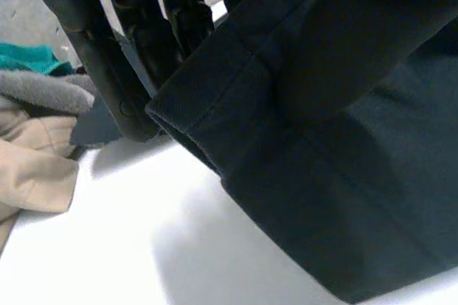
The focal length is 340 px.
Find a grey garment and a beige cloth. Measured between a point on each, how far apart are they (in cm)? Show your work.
Grey garment: pixel (63, 95), depth ≈ 32.3 cm
Beige cloth: pixel (12, 168), depth ≈ 26.7 cm
Difference in the image plane ≈ 6.6 cm
Depth difference = 32.3 - 26.7 = 5.6 cm
Straight-line distance = sqrt(difference in the image plane^2 + depth difference^2) = sqrt(6.6^2 + 5.6^2) = 8.7 cm
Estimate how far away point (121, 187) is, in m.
0.28
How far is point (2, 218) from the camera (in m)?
0.29
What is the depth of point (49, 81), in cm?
31.9
